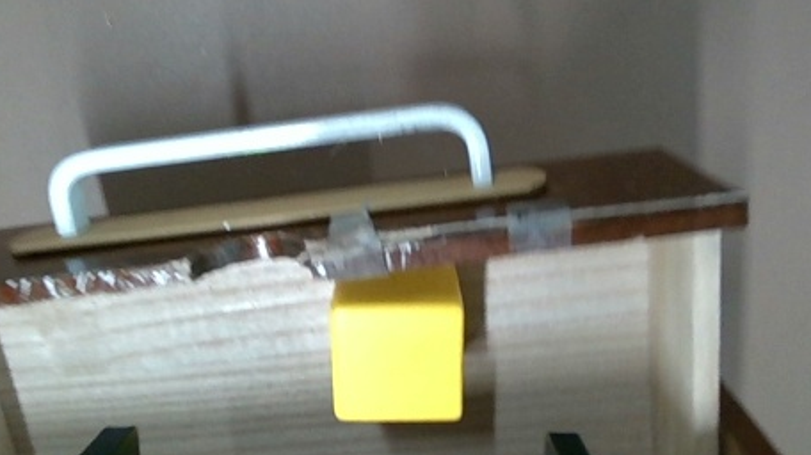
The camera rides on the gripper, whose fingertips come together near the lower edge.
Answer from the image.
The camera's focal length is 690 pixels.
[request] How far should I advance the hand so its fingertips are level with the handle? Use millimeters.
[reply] 95
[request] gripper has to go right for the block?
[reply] yep
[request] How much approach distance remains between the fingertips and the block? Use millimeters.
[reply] 93
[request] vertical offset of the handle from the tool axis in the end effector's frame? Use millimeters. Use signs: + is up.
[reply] +70
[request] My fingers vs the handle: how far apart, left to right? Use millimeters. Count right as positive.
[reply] -35
